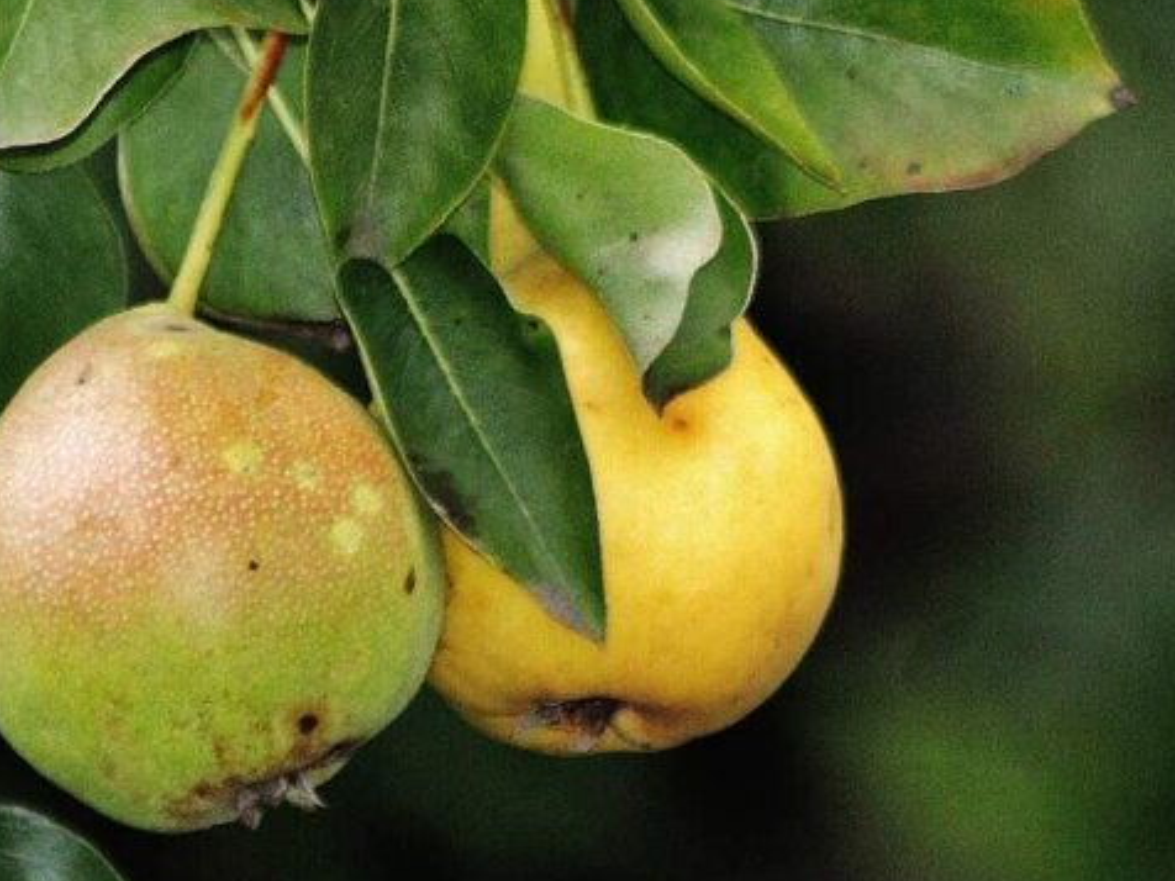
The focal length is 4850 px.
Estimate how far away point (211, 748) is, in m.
0.569
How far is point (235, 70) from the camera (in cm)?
64.0
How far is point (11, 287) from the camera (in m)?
0.614
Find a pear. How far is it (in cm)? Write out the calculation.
Location: (186, 573)
Edge pixels: (62, 349), (312, 798)
Size in the image = sqrt((312 - 62)^2 + (798 - 349)^2) = 514 px
Actual size ≈ 6.0 cm
Depth = focal length * actual size / size in the image = 4850 * 6.0 / 514 = 56.6 cm
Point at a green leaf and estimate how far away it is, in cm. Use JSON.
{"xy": [852, 38], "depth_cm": 60.5}
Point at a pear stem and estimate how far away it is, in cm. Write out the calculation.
Location: (225, 178)
Edge pixels: (178, 314), (277, 35)
Size in the image = sqrt((277 - 178)^2 + (314 - 35)^2) = 296 px
Actual size ≈ 3.7 cm
Depth = focal length * actual size / size in the image = 4850 * 3.7 / 296 = 60.6 cm
